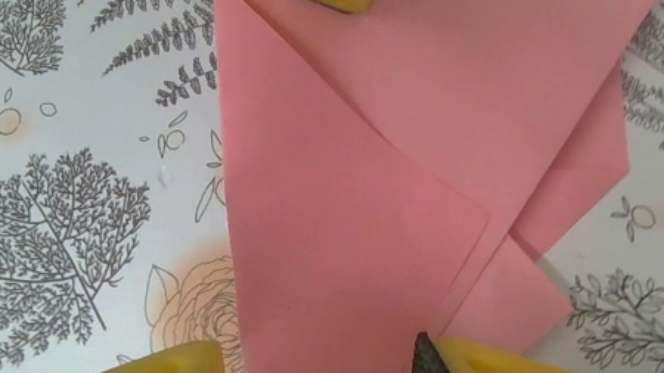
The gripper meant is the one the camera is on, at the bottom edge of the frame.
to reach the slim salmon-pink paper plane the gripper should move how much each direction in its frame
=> 2.4 cm to the right, 1.3 cm up and 5.8 cm forward
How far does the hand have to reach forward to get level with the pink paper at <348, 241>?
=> 4.3 cm
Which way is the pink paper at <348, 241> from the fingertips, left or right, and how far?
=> 0.7 cm to the right
